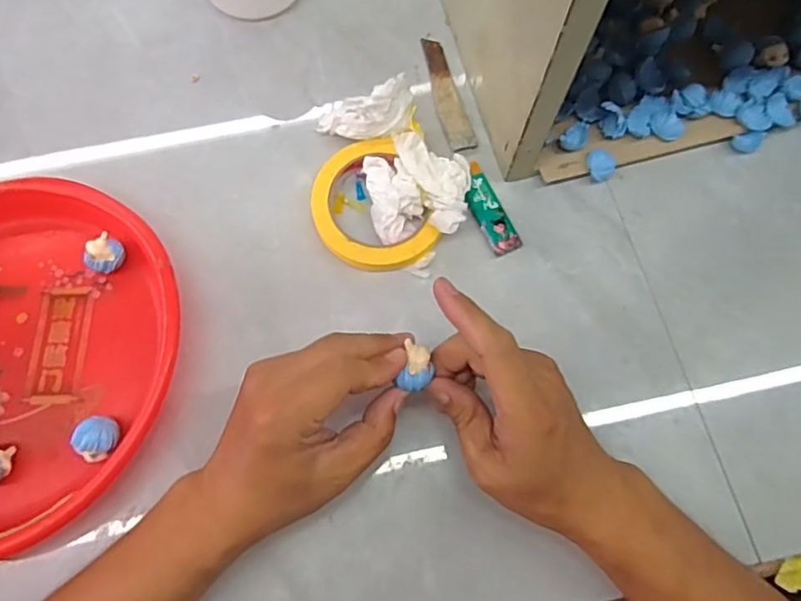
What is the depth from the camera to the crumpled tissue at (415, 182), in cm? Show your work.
Edge pixels: (402, 133), (401, 242)
True size across the view ≈ 8.5 cm
Size in pixels = √((402 − 401)² + (242 − 133)²) = 109 px
Focal length ≈ 620 px
Depth = focal length × true size / size in pixels = 620 × 8.5 / 109 = 48.3 cm
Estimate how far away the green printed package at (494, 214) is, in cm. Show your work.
Edge pixels: (470, 164), (517, 249)
True size across the view ≈ 7.7 cm
Size in pixels = √((517 − 470)² + (249 − 164)²) = 97 px
Depth = focal length × true size / size in pixels = 620 × 7.7 / 97 = 49.2 cm
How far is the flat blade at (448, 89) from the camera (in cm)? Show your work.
Edge pixels: (423, 38), (466, 150)
True size across the view ≈ 10.4 cm
Size in pixels = √((466 − 423)² + (150 − 38)²) = 120 px
Depth = focal length × true size / size in pixels = 620 × 10.4 / 120 = 53.7 cm
